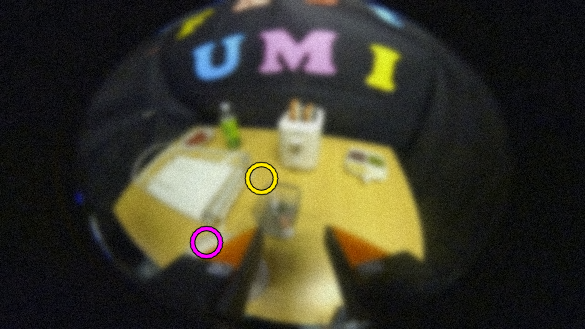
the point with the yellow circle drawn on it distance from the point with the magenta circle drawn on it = 26 centimetres
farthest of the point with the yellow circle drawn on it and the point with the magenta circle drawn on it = The point with the yellow circle drawn on it
